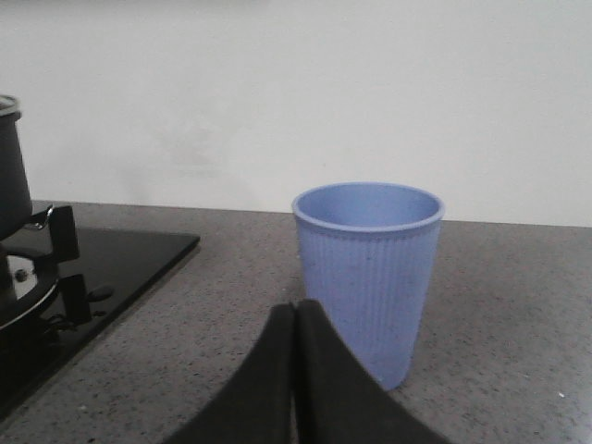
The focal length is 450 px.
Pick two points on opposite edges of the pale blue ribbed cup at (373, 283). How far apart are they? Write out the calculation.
True span ≈ 6.6 cm
Edges: (303, 269), (424, 293)
Span in pixels = √((424 - 303)² + (293 - 269)²) = 123 px
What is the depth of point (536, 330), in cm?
31.5
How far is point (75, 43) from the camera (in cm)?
55.6
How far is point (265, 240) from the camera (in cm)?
48.1
